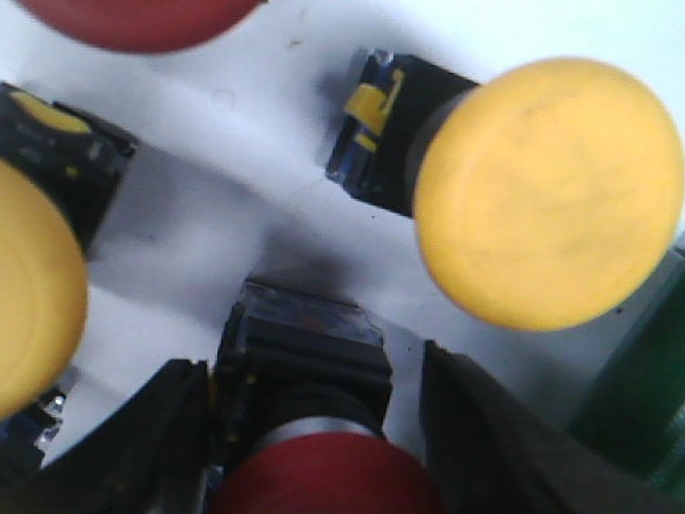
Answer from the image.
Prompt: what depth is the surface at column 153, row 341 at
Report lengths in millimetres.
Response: 163 millimeters

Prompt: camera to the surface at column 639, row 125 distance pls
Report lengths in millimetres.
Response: 87 millimeters

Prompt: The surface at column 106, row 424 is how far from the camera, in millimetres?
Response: 92 millimeters

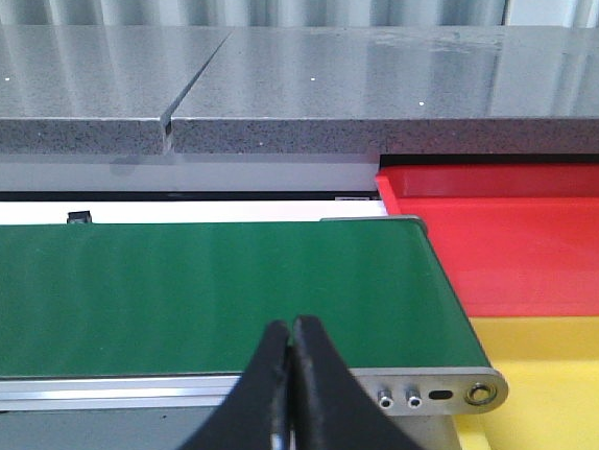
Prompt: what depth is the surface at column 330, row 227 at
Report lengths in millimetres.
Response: 374 millimeters

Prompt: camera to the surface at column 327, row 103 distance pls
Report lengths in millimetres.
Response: 559 millimeters

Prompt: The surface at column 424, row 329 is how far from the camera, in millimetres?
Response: 279 millimeters

